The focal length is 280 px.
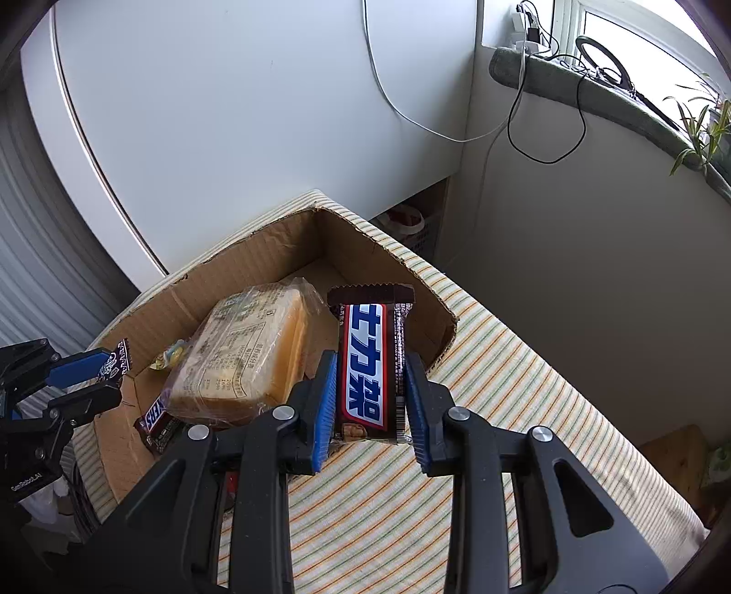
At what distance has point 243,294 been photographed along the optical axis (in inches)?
8.16

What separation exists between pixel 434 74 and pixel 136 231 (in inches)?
19.39

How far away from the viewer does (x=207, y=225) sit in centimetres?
29.7

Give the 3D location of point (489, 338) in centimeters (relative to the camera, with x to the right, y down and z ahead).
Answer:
(10.2, 4.2, 21.7)

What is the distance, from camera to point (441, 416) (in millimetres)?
77

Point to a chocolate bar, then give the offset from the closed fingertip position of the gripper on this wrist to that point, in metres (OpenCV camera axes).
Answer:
[371,366], offset (0.001, -0.006, -0.021)

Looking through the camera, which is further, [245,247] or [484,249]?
[484,249]

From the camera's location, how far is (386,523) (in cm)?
14.0

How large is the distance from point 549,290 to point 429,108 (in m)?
0.47

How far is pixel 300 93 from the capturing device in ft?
0.88

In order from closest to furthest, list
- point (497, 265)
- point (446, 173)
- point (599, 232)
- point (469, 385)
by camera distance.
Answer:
point (469, 385) < point (599, 232) < point (446, 173) < point (497, 265)

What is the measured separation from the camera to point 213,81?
0.19 m

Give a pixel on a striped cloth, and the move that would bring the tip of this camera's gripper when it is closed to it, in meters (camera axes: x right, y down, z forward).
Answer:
[503,366], offset (0.108, 0.026, 0.073)

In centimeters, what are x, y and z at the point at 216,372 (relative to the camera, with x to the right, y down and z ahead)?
(-9.1, 5.0, 14.8)

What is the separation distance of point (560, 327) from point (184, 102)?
81.3cm

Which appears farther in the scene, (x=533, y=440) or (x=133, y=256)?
(x=133, y=256)

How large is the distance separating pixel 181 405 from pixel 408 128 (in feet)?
1.58

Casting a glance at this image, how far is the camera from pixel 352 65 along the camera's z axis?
0.28 metres

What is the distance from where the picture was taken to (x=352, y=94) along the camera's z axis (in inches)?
12.21
